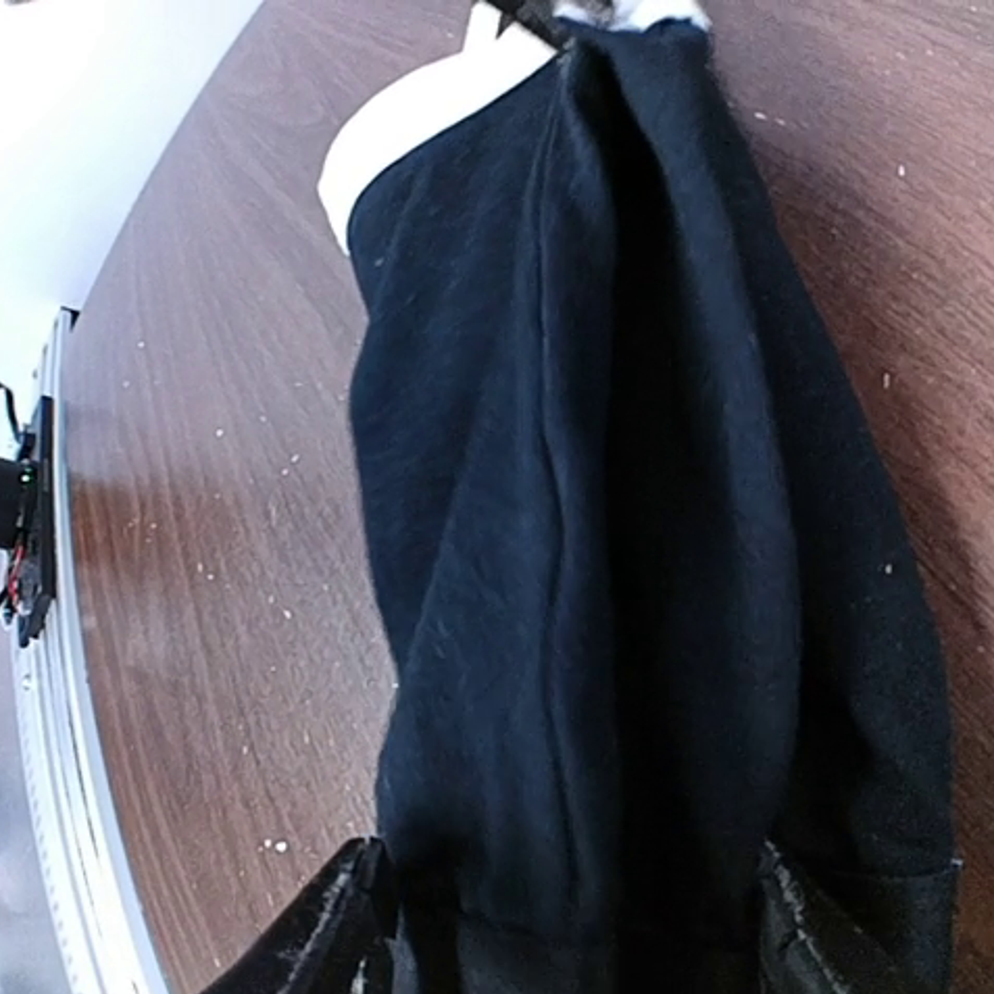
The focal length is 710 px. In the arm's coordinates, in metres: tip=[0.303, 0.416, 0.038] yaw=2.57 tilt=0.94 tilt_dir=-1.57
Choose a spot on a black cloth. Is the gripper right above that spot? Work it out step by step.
Black cloth: at (665, 761)
Going straight down, the gripper lands at: (559, 874)
Error right in the image ≈ 0.015 m
Error up in the image ≈ 0.017 m
Image right, in the arm's axes = (cos(yaw), sin(yaw)) = (cos(2.57), sin(2.57)) = (-0.841, 0.541)
Image up, in the arm's axes = (-sin(yaw), cos(yaw)) = (-0.541, -0.841)
Move = error right × image right + error up × image up = 0.015 × (-0.841, 0.541) + 0.017 × (-0.541, -0.841) = (-0.022, -0.006) m
Target = tip + move = (0.303, 0.416) + (-0.022, -0.006) = (0.281, 0.410) m
Length of the move = √((-0.022)² + (-0.006)²) = 0.023 m
Lined up (within 0.02 m)? 0.023 ≥ 0.02, so no
